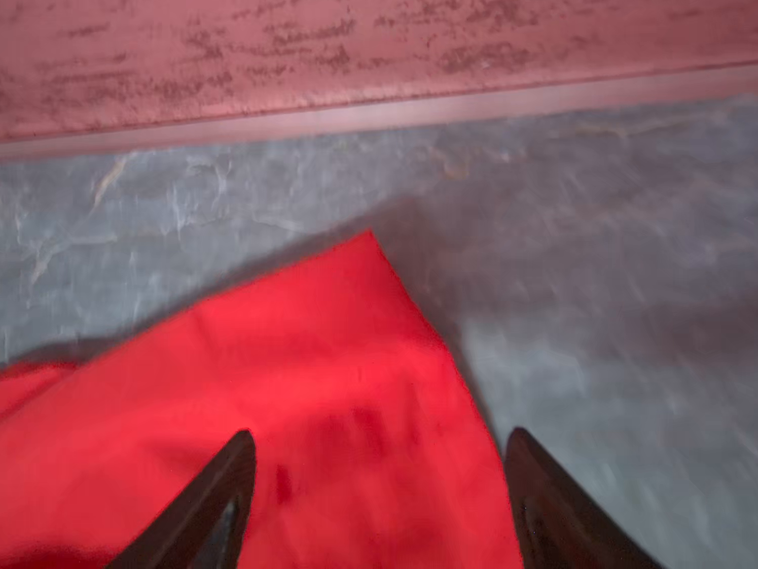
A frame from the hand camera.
Query: Can you see if the red fabric located at (311, 358) is left of the fingertips?
Result: Yes
